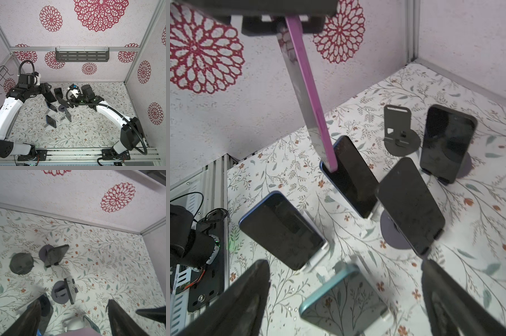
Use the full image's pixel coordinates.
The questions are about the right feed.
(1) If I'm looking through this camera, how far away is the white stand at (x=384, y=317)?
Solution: The white stand at (x=384, y=317) sits about 0.272 metres away.
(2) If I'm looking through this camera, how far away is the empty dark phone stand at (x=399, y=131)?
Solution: The empty dark phone stand at (x=399, y=131) sits about 0.398 metres away.
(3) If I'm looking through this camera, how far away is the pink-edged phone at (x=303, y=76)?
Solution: The pink-edged phone at (x=303, y=76) sits about 0.140 metres away.
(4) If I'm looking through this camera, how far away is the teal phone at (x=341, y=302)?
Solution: The teal phone at (x=341, y=302) sits about 0.205 metres away.
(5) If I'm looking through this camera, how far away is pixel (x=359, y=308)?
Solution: Pixel (x=359, y=308) sits about 0.230 metres away.
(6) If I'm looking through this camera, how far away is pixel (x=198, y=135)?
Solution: Pixel (x=198, y=135) sits about 0.584 metres away.
